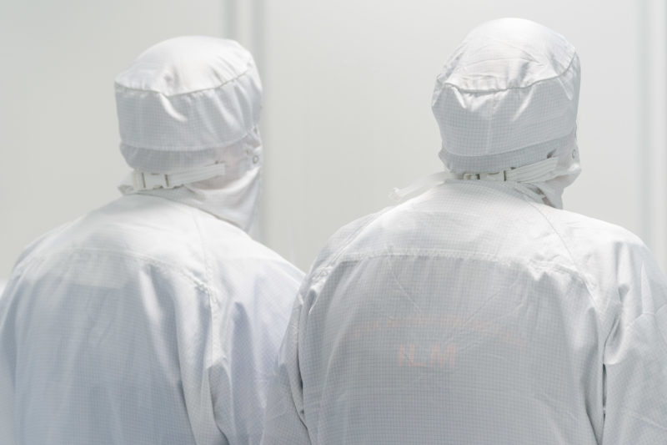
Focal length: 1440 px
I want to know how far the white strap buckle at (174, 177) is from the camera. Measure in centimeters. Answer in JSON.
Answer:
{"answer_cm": 228.8}
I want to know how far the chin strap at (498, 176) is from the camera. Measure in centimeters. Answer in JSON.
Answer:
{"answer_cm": 197.9}
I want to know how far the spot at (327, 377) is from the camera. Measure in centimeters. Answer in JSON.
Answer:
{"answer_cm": 194.2}
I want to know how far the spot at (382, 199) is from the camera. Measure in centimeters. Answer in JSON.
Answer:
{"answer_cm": 300.2}
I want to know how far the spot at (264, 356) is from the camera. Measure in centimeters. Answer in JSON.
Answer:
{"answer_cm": 217.9}
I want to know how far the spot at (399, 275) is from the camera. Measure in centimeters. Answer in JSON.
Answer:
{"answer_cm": 191.3}
